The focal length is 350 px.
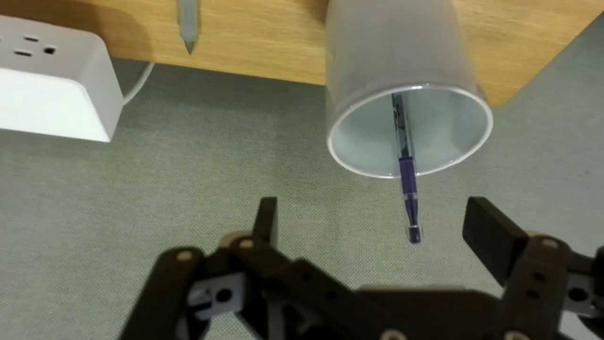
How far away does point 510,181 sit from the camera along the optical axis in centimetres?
44.4

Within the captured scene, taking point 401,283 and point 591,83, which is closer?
point 401,283

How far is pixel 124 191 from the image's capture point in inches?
13.55

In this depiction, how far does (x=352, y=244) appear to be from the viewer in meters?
0.367

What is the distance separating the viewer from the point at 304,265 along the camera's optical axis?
9.6cm

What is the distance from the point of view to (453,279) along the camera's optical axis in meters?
0.375

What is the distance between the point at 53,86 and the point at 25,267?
18.1 cm

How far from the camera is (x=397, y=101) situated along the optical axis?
237mm

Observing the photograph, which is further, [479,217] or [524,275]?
[479,217]

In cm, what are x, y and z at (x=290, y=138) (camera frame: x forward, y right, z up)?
(40.6, -1.7, 3.8)

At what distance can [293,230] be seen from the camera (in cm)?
36.1

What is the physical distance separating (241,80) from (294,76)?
117 mm

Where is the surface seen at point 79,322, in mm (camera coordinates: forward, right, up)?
(292, -190, -128)

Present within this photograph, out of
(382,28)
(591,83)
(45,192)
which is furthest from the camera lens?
(591,83)

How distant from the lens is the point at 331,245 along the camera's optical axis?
1.192 ft

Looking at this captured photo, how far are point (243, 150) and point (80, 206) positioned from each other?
0.545 feet

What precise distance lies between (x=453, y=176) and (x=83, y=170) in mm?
414

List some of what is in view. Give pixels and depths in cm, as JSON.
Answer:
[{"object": "purple pen", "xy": [408, 177], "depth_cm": 22.6}]
